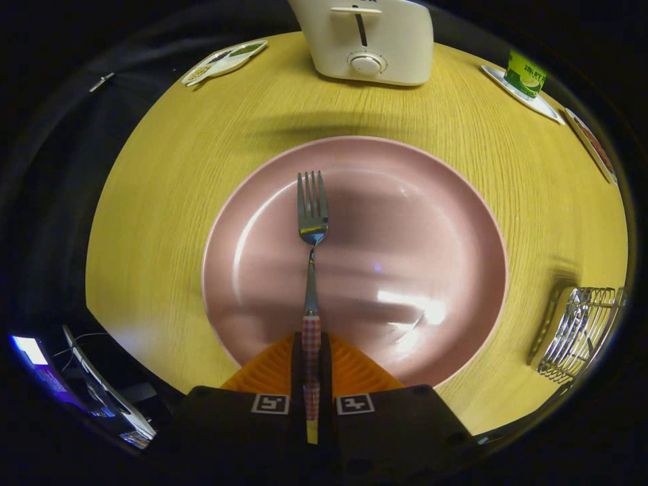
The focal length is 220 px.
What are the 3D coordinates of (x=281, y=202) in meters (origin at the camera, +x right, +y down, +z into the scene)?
(-0.031, -0.035, 0.159)

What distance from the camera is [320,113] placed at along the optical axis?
0.592 feet

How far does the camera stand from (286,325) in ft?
0.471

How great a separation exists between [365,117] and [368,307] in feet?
0.610

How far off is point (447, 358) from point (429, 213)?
0.387ft

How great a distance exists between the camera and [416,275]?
5.57 inches

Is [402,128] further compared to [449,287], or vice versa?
[402,128]

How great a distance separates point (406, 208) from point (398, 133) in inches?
3.32

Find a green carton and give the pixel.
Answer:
[525,73]

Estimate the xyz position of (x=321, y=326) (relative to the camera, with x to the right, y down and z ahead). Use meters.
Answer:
(-0.001, 0.065, 0.142)

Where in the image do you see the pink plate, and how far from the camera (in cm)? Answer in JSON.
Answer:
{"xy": [451, 223], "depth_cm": 14.0}

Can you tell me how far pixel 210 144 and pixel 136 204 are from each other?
135 millimetres

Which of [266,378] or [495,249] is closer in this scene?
[266,378]

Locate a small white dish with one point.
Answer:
(225, 61)

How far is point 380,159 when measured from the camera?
148 mm

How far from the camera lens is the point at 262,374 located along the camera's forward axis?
83 mm

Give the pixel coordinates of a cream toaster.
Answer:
(366, 40)

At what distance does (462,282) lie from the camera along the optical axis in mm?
133

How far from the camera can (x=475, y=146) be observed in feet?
0.491

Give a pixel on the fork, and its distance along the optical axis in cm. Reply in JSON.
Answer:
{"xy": [312, 223], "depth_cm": 15.1}

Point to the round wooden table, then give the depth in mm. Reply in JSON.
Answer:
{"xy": [161, 203], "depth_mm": 197}

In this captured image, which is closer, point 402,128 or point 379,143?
point 379,143

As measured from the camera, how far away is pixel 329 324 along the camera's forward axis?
0.466 feet
